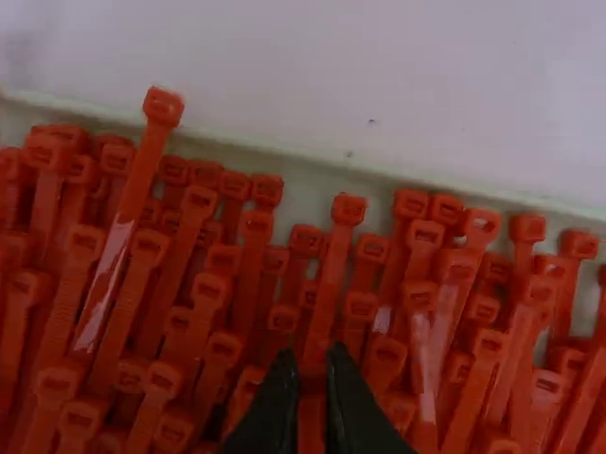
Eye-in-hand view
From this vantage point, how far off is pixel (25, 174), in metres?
Its depth is about 0.098 metres.
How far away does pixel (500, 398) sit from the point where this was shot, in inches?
Approximately 4.1 inches.
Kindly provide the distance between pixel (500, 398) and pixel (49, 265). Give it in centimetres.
My estimate is 13.1 centimetres.
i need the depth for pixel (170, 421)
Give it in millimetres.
96 millimetres from the camera.
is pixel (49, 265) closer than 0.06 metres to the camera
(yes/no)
No.
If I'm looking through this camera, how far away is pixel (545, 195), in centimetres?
That's 12.4 centimetres.
